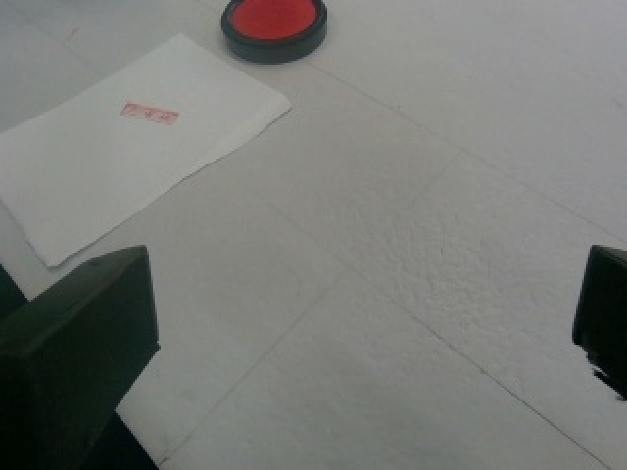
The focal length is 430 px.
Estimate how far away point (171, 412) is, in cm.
16.5
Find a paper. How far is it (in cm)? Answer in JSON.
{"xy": [85, 163], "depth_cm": 23.2}
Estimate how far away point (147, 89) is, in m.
0.260
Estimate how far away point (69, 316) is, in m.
0.061
